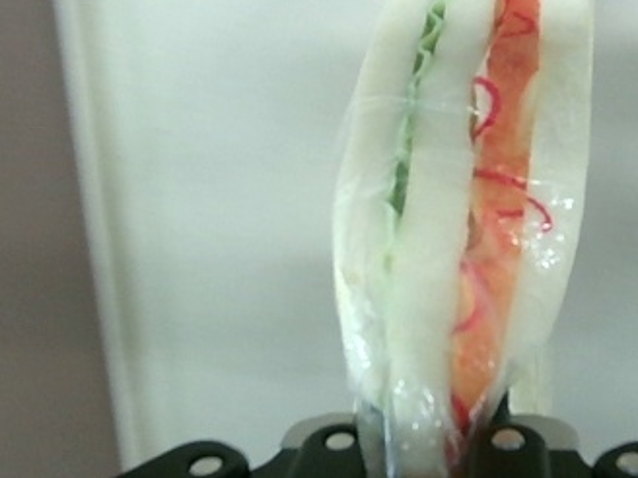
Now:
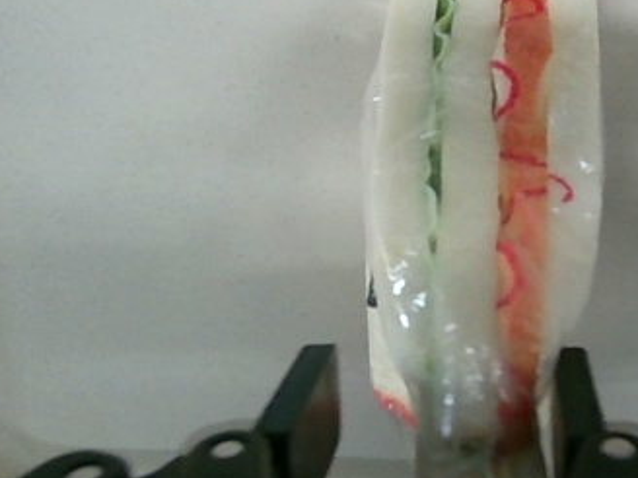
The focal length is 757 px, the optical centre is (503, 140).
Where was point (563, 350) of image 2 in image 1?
on the gripper
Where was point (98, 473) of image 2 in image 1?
on the gripper
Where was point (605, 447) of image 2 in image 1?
on the gripper
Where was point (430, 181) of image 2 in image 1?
moved
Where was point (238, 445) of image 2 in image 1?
on the gripper
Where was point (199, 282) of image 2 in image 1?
hidden
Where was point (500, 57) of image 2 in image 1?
moved
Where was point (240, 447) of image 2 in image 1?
on the gripper
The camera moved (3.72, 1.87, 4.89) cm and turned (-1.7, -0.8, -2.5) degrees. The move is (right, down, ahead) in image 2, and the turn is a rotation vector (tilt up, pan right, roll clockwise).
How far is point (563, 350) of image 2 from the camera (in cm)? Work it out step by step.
Match in image 1: it moves with the camera, so can't triangulate
Depth by eye ≈ 14.8 cm
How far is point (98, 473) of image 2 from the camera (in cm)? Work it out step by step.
Match in image 1: it moves with the camera, so can't triangulate
Depth by eye ≈ 10.8 cm
